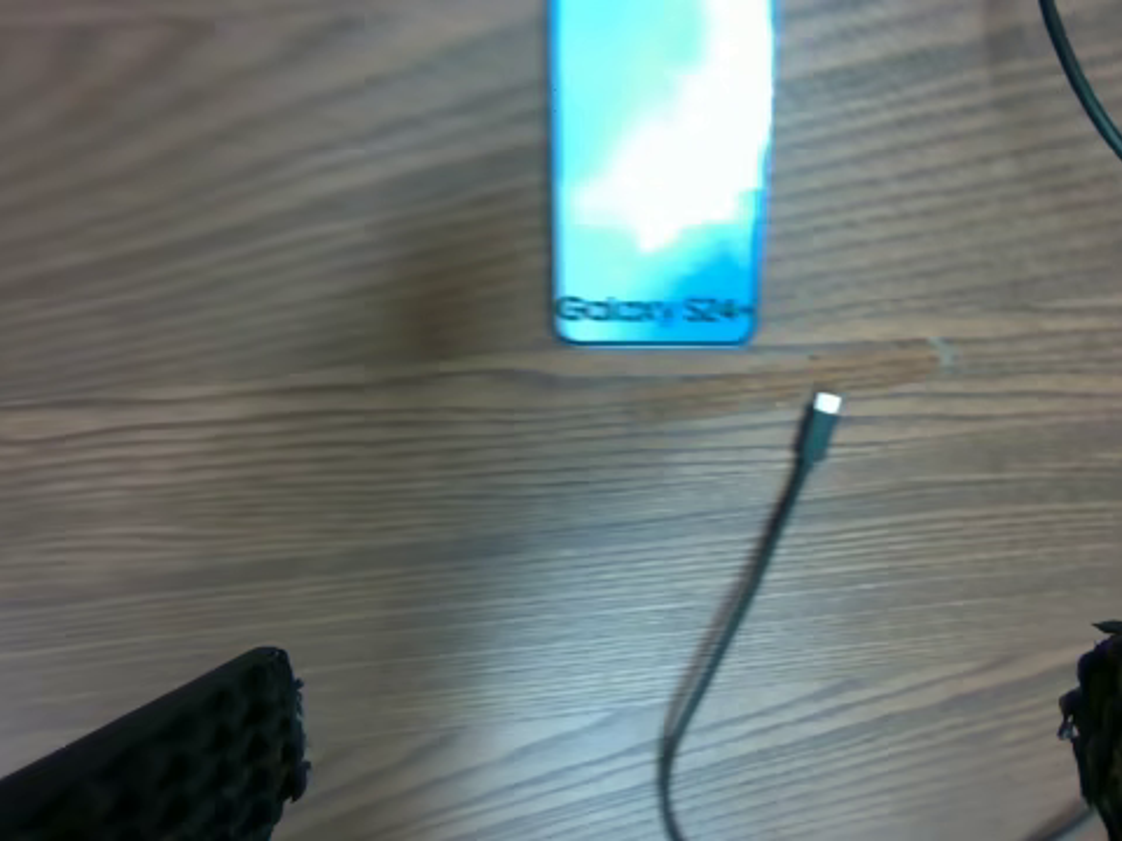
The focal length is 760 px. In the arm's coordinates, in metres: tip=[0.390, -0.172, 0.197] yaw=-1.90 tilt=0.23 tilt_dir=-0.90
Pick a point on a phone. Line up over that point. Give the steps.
Phone: pixel (660, 61)
Going straight down, the gripper lands at: (598, 370)
Error right in the picture: about 0.023 m
Error up in the picture: about 0.108 m
Picture right, in the arm's axes = (cos(yaw), sin(yaw)) = (cos(-1.90), sin(-1.90)) = (-0.323, -0.946)
Picture up, in the arm's axes = (-sin(yaw), cos(yaw)) = (0.946, -0.323)
Move = error right * picture right + error up * picture up = 0.023 * (-0.323, -0.946) + 0.108 * (0.946, -0.323) = (0.095, -0.057) m
Goal = tip + move = (0.390, -0.172) + (0.095, -0.057) = (0.485, -0.229) m
Length of the move = sqrt(0.095^2 + (-0.057)^2) = 0.111 m
Already lined up (within 0.02 m)? 0.111 >= 0.02, so no
